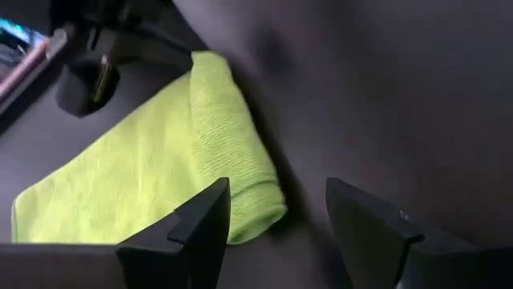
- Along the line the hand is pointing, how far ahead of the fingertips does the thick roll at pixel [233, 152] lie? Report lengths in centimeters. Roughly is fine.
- ~5 centimetres
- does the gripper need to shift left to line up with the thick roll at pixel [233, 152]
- yep
